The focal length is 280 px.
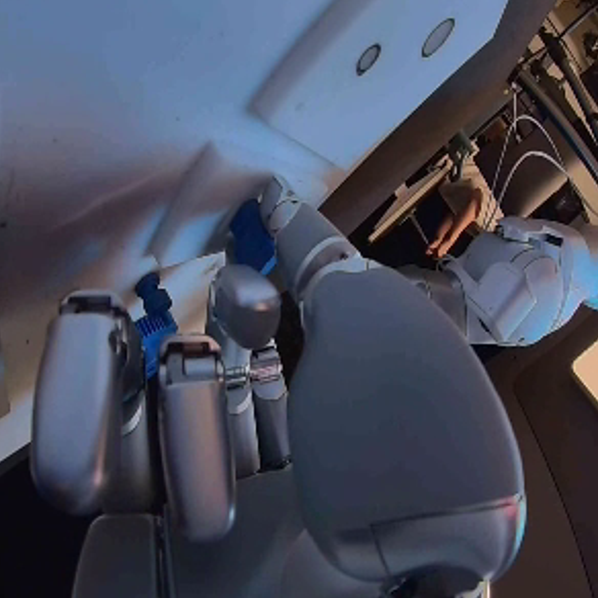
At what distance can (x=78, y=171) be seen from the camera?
55mm

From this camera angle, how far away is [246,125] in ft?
0.303

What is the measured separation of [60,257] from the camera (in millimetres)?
68

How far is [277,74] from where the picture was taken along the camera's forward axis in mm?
80

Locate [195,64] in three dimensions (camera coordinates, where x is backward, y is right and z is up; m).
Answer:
(-0.059, -0.027, 0.049)

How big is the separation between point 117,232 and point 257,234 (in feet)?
0.193

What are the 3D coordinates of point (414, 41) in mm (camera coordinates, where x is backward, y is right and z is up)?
(-97, 52, 93)

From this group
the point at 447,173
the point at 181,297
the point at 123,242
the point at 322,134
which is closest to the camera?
the point at 123,242

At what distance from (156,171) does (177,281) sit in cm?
8.6

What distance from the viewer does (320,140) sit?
122mm

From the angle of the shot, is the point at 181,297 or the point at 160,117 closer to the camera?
the point at 160,117

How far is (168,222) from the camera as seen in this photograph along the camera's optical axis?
0.328 ft

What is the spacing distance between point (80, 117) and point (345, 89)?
0.094m

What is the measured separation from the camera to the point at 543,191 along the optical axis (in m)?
0.914

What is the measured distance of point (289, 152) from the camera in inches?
4.95

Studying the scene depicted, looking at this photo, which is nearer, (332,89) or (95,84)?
(95,84)

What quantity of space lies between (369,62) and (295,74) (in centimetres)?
3.7

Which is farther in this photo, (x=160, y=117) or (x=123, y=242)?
(x=123, y=242)

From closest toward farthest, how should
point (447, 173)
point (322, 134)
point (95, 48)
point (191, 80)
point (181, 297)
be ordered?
point (95, 48) → point (191, 80) → point (322, 134) → point (181, 297) → point (447, 173)

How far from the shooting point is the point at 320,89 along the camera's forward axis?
9.0 centimetres

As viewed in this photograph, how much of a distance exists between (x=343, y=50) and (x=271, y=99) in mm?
28

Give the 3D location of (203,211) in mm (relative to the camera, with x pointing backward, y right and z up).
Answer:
(-104, -38, 28)

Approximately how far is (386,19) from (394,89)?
0.058 metres
